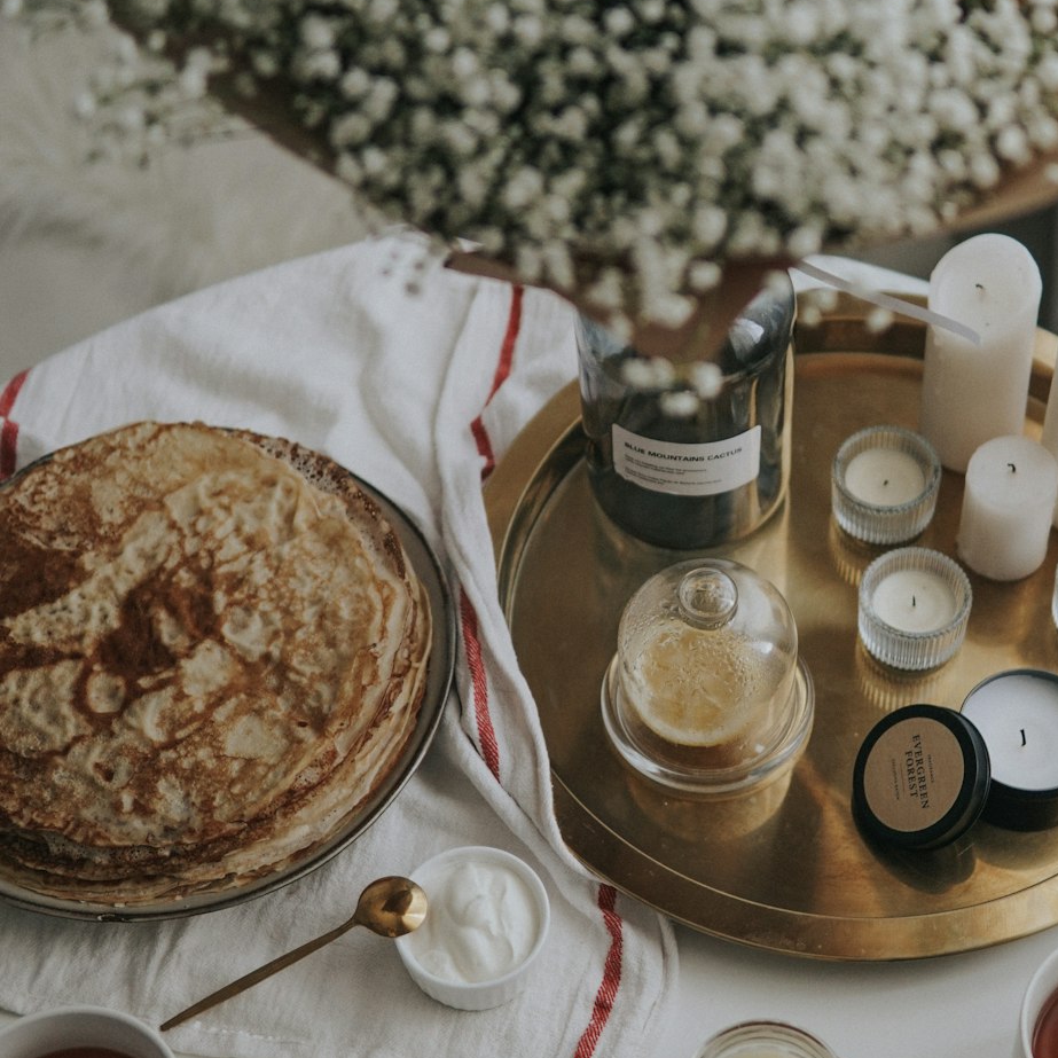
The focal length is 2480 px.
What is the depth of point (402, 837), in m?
1.146
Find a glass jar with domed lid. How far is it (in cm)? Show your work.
Location: (707, 681)
Edges: (702, 559), (713, 793)
Size in the image = sqrt((713 - 702)**2 + (793 - 559)**2) = 234 px
Physical size ~ 10.8 cm
Depth = focal length * physical size / size in the image = 2480 * 10.8 / 234 = 114.5 cm
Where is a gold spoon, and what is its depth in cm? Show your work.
Location: (370, 912)
Edges: (161, 1026), (422, 892)
Size in the image = sqrt((422 - 161)**2 + (1026 - 892)**2) = 293 px
Physical size ~ 13.0 cm
Depth = focal length * physical size / size in the image = 2480 * 13.0 / 293 = 110.0 cm
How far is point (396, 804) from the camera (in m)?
1.157
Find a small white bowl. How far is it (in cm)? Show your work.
Location: (420, 937)
Edges: (461, 1008), (487, 847)
Size in the image = sqrt((487 - 461)**2 + (1008 - 847)**2) = 163 px
Physical size ~ 7.1 cm
Depth = focal length * physical size / size in the image = 2480 * 7.1 / 163 = 108.0 cm
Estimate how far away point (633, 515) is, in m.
1.228
